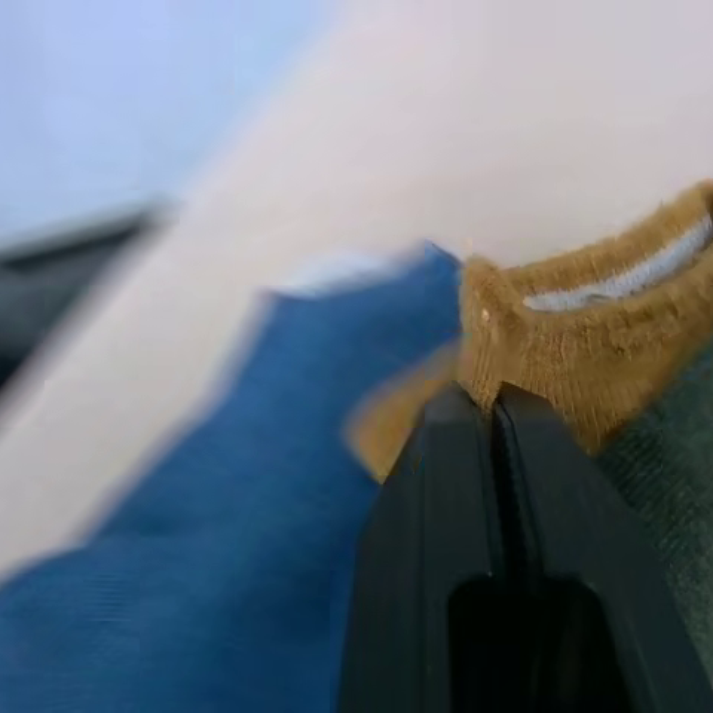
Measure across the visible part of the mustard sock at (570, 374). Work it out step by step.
Actual span ≈ 3.8 cm
Endpoints: (535, 264), (596, 452)
Span in pixels = √((596 − 535)² + (452 − 264)²) = 198 px
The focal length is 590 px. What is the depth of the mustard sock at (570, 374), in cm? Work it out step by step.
Distance from the camera = focal length × actual span / span in pixels = 590 × 3.8 / 198 = 11.3 cm
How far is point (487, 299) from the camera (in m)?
0.10
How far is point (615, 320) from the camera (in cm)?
11.2
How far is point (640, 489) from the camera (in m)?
0.10
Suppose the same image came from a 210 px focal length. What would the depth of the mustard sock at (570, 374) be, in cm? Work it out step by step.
Distance from the camera = focal length × actual span / span in pixels = 210 × 3.8 / 198 = 4.0 cm
